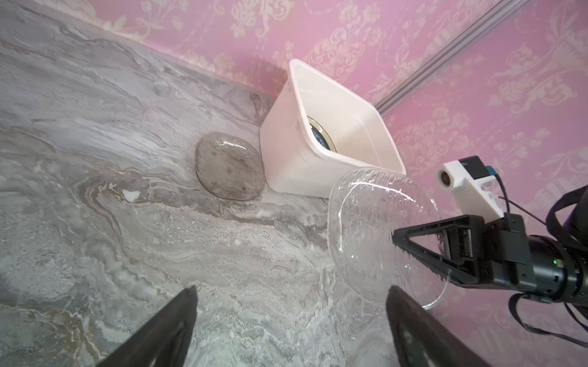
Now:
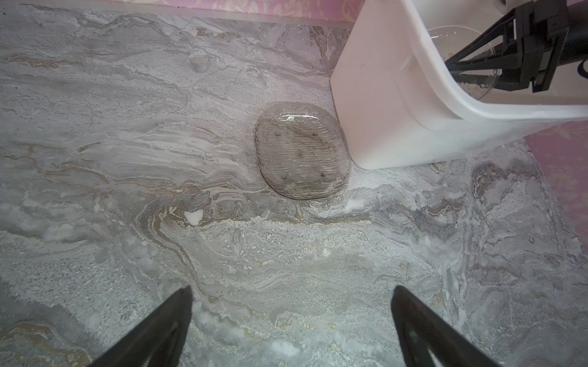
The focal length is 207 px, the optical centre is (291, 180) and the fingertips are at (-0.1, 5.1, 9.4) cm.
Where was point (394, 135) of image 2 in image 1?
[290, 164]
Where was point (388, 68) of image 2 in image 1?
[287, 126]
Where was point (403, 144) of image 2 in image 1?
[295, 171]
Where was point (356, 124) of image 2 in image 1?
[271, 157]
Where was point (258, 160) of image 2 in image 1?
[195, 167]
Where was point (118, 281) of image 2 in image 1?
[43, 232]
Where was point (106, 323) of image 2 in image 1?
[18, 265]
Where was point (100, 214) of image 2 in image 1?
[39, 174]
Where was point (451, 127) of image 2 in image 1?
[319, 164]
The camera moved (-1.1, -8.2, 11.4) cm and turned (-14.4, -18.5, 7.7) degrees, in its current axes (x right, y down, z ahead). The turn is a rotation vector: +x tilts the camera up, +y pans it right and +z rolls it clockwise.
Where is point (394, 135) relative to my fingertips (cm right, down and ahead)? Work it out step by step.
Same point in image 1: (290, 164)
Lens distortion: small
Without the rotation = (290, 164) rotated by (14.4, 18.5, -7.7) degrees = (355, 102)
Disparity in x = 355 - 394 = -39 px
Pixels from centre = 355 - 291 = 64 px
Depth = (focal length * move right - pixels from centre * move ahead) / disparity = (207 * (-1.1) - 64 * 11.4) / (-39) = (-227.7 - 729.6) / (-39) = -957.3 / (-39) = 24.5 cm
Right of the camera: about 12.2 cm
Down from the camera: about -5.0 cm
Offset = (right, down, depth) - fingertips = (12.2, -5.0, 24.5) - (-0.1, 5.1, 9.4) = (12.3, -10.1, 15.1) cm
Is that point where the fingertips would close? no
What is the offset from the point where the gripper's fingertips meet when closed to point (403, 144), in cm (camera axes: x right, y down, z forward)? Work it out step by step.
Same point in image 1: (295, 171)
Lens distortion: small
Without the rotation = (295, 171) rotated by (14.4, 18.5, -7.7) degrees = (362, 109)
Disparity in x = 362 - 403 = -41 px
Pixels from centre = 362 - 291 = 71 px
Depth = (focal length * move right - pixels from centre * move ahead) / disparity = (207 * (-1.1) - 71 * 11.4) / (-41) = (-227.7 - 809.4) / (-41) = -1037.1 / (-41) = 25.3 cm
Right of the camera: about 13.6 cm
Down from the camera: about -4.1 cm
Offset = (right, down, depth) - fingertips = (13.6, -4.1, 25.3) - (-0.1, 5.1, 9.4) = (13.7, -9.2, 15.9) cm
Is that point where the fingertips would close? no
